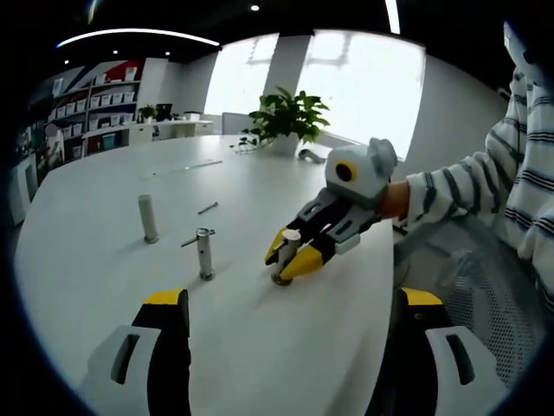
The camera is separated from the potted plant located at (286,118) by 83.2 centimeters.
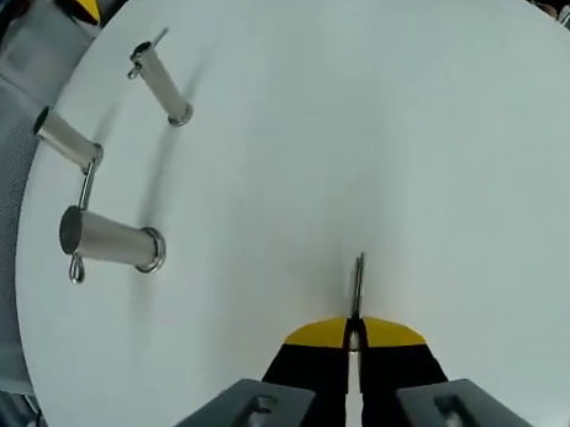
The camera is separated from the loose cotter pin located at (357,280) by 12.5 centimeters.
